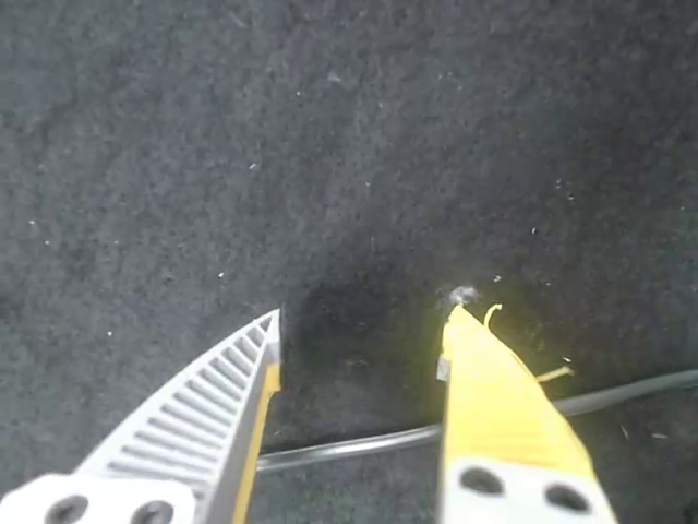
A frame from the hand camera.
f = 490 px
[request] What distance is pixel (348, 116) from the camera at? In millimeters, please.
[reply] ~131 mm.
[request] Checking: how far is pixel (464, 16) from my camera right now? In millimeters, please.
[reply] ~126 mm.
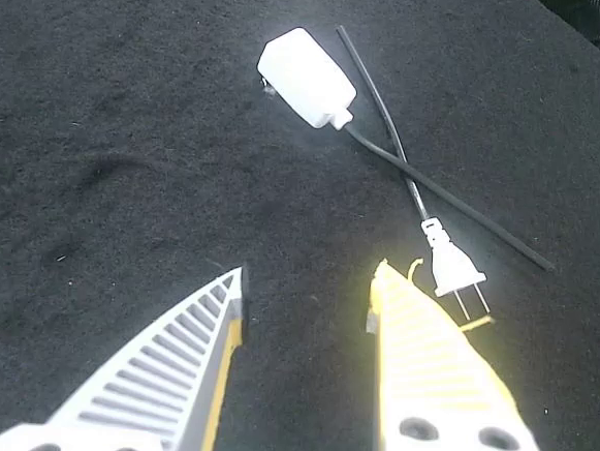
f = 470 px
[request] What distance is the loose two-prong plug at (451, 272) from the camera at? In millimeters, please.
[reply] ~244 mm.
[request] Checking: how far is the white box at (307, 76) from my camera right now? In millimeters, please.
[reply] ~244 mm.
